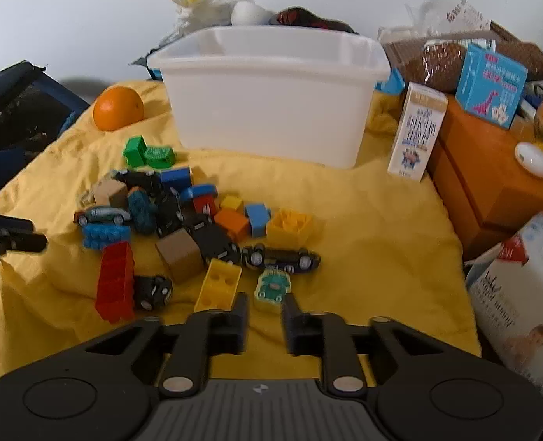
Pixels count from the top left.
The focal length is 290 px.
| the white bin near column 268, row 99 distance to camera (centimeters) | 29.5 |
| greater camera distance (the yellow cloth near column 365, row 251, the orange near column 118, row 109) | orange |
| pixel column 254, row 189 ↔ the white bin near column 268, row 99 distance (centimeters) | 10.0 |
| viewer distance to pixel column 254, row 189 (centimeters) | 31.6 |
